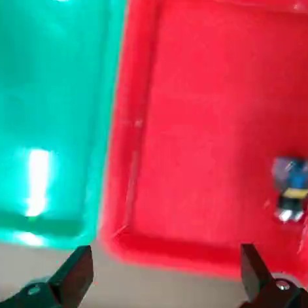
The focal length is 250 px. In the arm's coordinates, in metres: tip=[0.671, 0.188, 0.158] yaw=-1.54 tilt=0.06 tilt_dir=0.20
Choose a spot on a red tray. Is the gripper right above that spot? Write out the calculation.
Red tray: at (167, 251)
Spot straight below the gripper: (177, 195)
Offset right in the image ~ -0.011 m
Offset up in the image ~ -0.061 m
Image right, in the arm's axes = (cos(yaw), sin(yaw)) = (cos(-1.54), sin(-1.54)) = (0.031, -1.000)
Image up, in the arm's axes = (-sin(yaw), cos(yaw)) = (1.000, 0.031)
Move = offset right * image right + offset up * image up = -0.011 * (0.031, -1.000) + (-0.061) * (1.000, 0.031) = (-0.061, 0.009) m
Target = tip + move = (0.671, 0.188) + (-0.061, 0.009) = (0.610, 0.197) m
Length of the move = sqrt((-0.061)**2 + 0.009**2) = 0.062 m
Lined up (within 0.02 m)? 0.062 >= 0.02, so no
